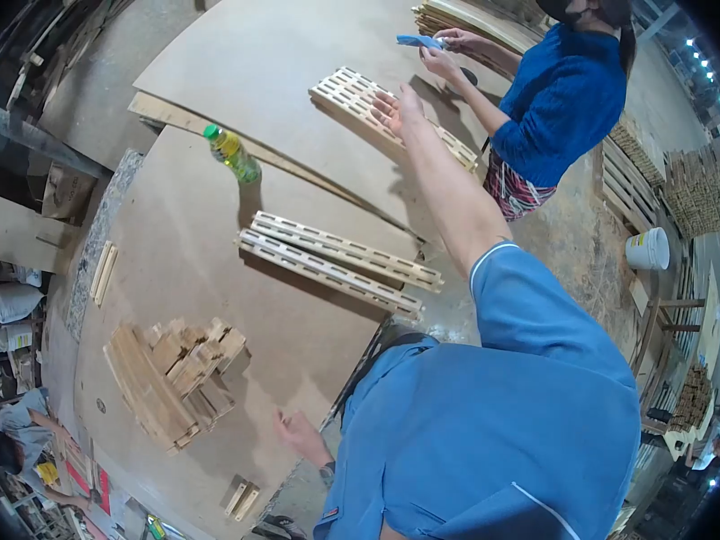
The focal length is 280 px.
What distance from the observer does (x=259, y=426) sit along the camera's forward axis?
569 mm

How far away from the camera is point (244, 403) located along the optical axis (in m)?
0.58

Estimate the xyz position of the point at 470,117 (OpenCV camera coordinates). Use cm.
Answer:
(31.1, -42.3, 64.2)

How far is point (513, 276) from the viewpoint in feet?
0.75

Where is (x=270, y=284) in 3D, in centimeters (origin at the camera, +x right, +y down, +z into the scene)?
(-20.1, 3.3, 60.3)

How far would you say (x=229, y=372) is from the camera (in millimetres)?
588

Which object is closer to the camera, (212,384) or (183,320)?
(212,384)

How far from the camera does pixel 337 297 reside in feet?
2.00

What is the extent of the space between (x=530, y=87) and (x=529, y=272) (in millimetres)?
410

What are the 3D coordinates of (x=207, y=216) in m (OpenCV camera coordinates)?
(-0.385, -0.136, 0.616)

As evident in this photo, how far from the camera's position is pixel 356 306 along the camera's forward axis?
60.9 cm

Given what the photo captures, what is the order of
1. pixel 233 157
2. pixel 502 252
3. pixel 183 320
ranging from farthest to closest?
pixel 183 320 > pixel 233 157 > pixel 502 252

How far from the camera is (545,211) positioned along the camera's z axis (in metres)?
1.56

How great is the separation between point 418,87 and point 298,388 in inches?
33.82

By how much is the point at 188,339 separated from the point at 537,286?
1.884 feet

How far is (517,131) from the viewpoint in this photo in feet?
1.42

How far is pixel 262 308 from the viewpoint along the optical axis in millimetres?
594

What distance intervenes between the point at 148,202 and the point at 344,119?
60.6 centimetres

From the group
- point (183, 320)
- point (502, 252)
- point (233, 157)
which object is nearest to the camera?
point (502, 252)

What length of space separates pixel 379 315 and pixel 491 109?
53.3 cm

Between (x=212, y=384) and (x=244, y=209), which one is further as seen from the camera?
(x=244, y=209)

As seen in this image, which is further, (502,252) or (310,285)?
(310,285)

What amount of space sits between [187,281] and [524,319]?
2.321ft
